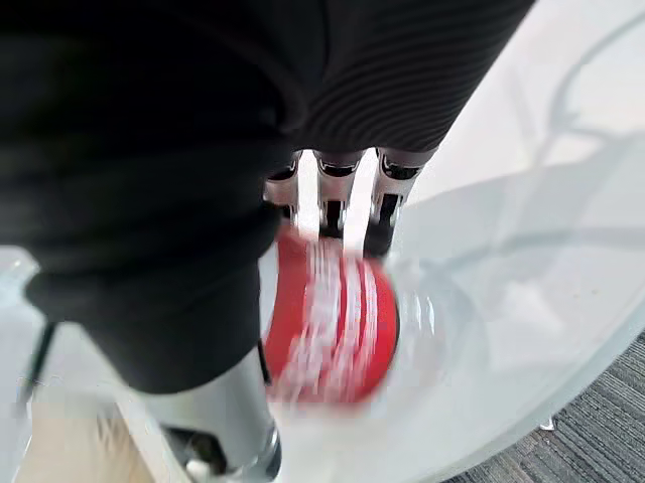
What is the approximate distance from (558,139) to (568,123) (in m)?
0.01

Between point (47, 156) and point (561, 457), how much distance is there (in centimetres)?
72.8

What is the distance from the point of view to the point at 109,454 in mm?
632

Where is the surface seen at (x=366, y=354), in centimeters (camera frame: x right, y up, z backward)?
(2.3, -4.4, -13.2)

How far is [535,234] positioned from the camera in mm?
121

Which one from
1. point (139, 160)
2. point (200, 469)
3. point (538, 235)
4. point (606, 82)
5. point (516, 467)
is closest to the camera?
point (139, 160)

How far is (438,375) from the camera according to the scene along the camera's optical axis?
0.423ft

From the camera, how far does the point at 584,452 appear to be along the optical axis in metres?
0.48

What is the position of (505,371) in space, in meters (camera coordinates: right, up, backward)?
(0.076, -0.047, -0.120)

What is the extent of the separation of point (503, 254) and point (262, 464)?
0.12m

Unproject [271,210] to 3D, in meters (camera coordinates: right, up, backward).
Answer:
(-0.009, 0.009, -0.065)

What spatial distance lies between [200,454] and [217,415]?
13mm

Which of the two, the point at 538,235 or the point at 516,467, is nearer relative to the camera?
the point at 538,235

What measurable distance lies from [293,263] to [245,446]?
70 mm

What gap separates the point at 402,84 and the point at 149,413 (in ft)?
0.30

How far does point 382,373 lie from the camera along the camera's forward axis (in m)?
0.13

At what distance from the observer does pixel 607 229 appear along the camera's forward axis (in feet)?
0.39

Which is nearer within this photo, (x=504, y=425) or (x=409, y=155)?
(x=409, y=155)

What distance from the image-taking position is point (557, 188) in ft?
0.41

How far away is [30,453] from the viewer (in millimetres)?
635

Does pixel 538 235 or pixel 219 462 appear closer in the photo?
pixel 219 462

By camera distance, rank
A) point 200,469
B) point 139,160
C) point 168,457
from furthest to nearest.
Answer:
1. point 168,457
2. point 200,469
3. point 139,160

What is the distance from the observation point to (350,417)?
0.14 meters
